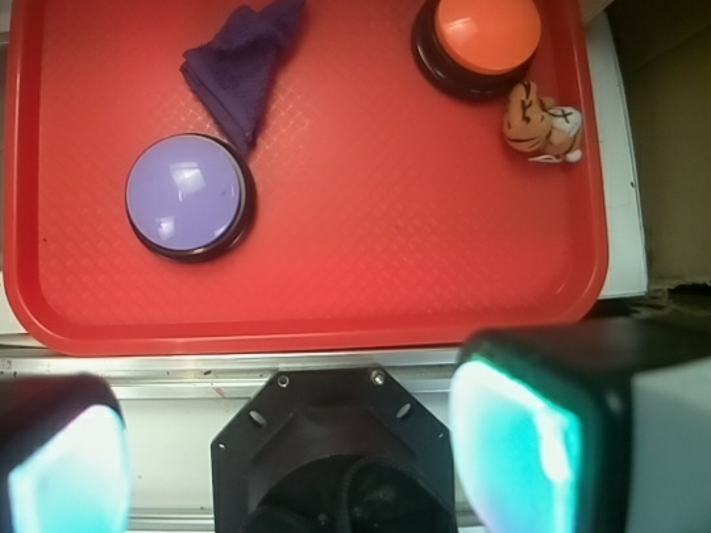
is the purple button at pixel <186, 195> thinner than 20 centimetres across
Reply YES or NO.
YES
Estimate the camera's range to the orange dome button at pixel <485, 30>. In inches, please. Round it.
It's roughly 11 inches from the lens.
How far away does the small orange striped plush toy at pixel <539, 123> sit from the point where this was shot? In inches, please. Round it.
I'd say 11 inches.
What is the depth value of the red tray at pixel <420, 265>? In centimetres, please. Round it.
Approximately 30 centimetres.
